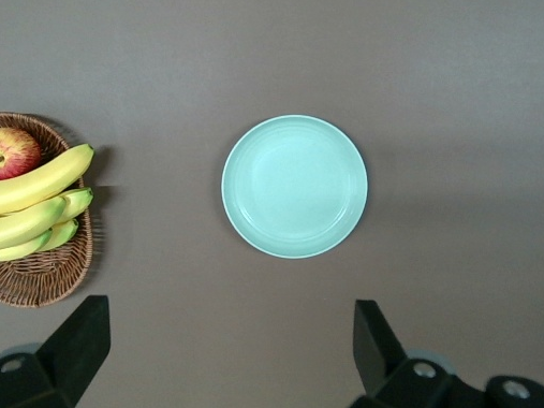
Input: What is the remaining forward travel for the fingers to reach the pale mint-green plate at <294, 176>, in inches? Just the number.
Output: 16.7
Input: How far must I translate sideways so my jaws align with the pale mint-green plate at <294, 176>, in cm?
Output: 6.0 to the right
